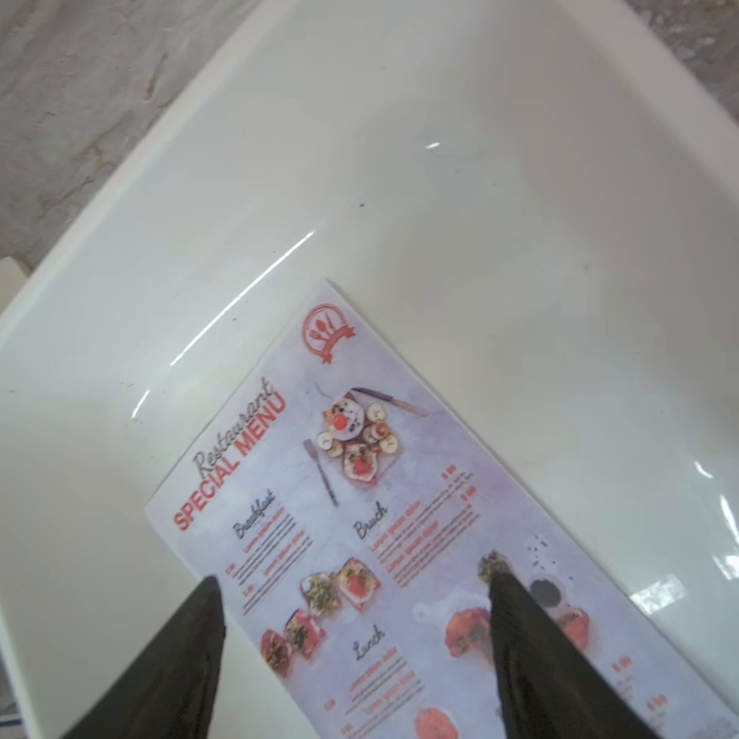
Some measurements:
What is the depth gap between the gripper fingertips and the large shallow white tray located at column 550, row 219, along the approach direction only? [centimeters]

Roughly 8.2 centimeters.

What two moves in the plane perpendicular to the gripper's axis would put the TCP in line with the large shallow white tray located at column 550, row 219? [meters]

It's 0.058 meters right and 0.067 meters up.

